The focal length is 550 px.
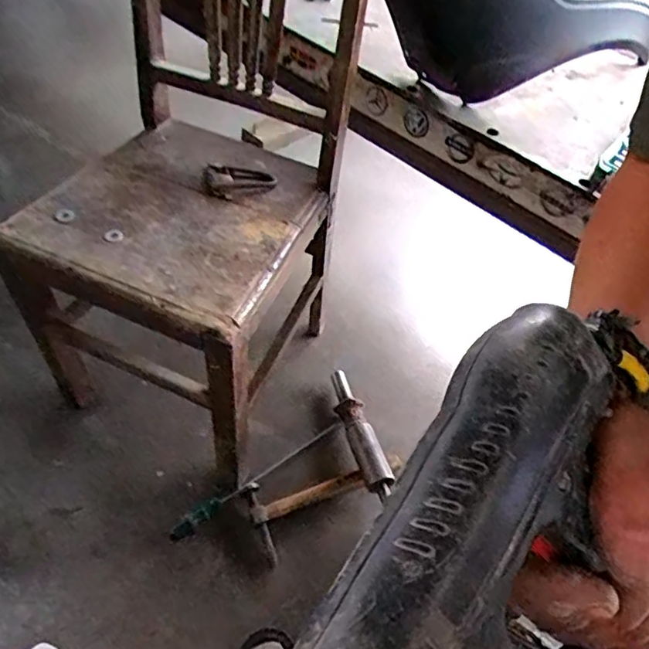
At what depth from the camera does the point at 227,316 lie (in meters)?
0.70

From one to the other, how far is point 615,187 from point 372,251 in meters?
1.01

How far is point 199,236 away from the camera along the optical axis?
2.627 feet

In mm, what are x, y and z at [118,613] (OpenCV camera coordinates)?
(-328, 461, 874)

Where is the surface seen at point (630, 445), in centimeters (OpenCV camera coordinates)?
(11.9, 4.7, 21.3)

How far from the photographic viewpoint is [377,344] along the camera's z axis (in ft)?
4.20

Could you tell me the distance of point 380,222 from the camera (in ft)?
4.60

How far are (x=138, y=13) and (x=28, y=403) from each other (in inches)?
27.98

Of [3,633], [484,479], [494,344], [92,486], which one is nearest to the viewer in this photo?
[484,479]

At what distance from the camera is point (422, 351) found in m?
1.28

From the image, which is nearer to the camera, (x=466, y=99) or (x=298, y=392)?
(x=466, y=99)

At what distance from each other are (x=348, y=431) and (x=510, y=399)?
2.897 ft

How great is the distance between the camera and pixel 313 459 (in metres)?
1.06

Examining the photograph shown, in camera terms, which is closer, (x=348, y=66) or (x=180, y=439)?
(x=348, y=66)

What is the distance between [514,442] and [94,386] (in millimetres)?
948

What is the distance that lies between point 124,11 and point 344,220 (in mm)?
688

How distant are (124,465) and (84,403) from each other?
0.454 ft

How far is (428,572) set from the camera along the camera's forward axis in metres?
0.17

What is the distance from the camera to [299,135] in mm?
1704

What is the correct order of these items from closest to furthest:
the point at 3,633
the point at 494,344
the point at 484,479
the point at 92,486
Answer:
the point at 484,479 → the point at 494,344 → the point at 3,633 → the point at 92,486

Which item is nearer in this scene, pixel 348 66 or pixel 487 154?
pixel 348 66

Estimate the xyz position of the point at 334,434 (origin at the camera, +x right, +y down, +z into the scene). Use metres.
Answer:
(0.019, 0.221, 1.102)

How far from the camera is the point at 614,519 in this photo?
0.20 meters
